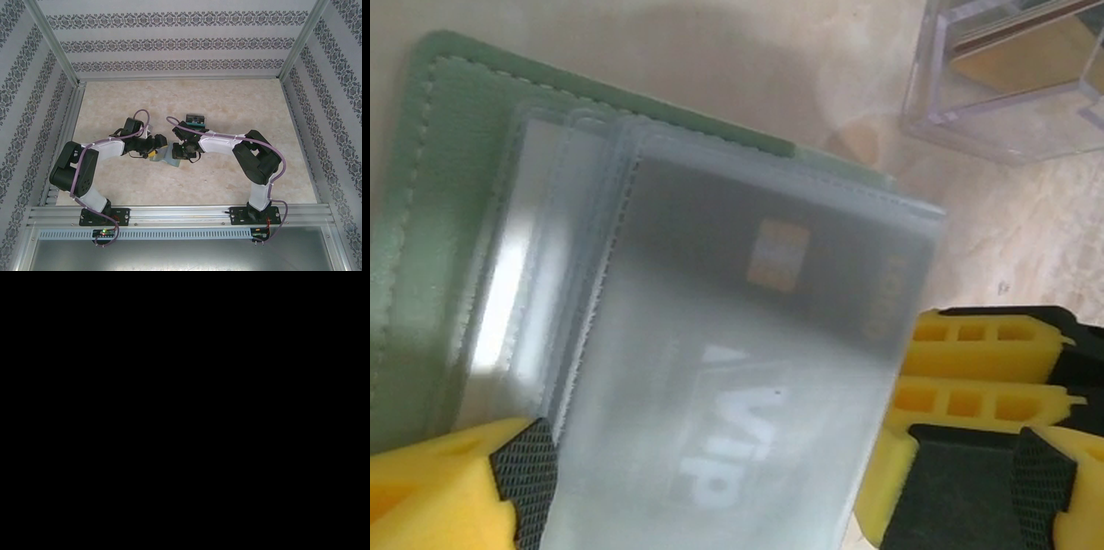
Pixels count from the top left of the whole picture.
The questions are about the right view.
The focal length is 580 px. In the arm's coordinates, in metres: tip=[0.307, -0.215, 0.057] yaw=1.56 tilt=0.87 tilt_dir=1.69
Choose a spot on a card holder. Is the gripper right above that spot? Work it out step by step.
Card holder: at (444, 177)
Spot straight below the gripper: (694, 397)
Gap right in the image ~ -0.028 m
Gap up in the image ~ 0.044 m
Image right, in the arm's axes = (cos(yaw), sin(yaw)) = (cos(1.56), sin(1.56)) = (0.011, 1.000)
Image up, in the arm's axes = (-sin(yaw), cos(yaw)) = (-1.000, 0.011)
Move = gap right * image right + gap up * image up = -0.028 * (0.011, 1.000) + 0.044 * (-1.000, 0.011) = (-0.044, -0.028) m
Target = tip + move = (0.307, -0.215) + (-0.044, -0.028) = (0.263, -0.243) m
Length of the move = sqrt((-0.044)**2 + (-0.028)**2) = 0.052 m
Lined up (within 0.02 m)? 0.052 >= 0.02, so no
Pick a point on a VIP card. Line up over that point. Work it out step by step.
VIP card: at (747, 384)
Spot straight below the gripper: (694, 397)
Gap right in the image ~ 0.011 m
Gap up in the image ~ -0.002 m
Image right, in the arm's axes = (cos(yaw), sin(yaw)) = (cos(1.56), sin(1.56)) = (0.011, 1.000)
Image up, in the arm's axes = (-sin(yaw), cos(yaw)) = (-1.000, 0.011)
Move = gap right * image right + gap up * image up = 0.011 * (0.011, 1.000) + (-0.002) * (-1.000, 0.011) = (0.002, 0.011) m
Target = tip + move = (0.307, -0.215) + (0.002, 0.011) = (0.309, -0.204) m
Length of the move = sqrt(0.002**2 + 0.011**2) = 0.011 m
Lined up to begin with (within 0.02 m)? 0.011 < 0.02, so yes
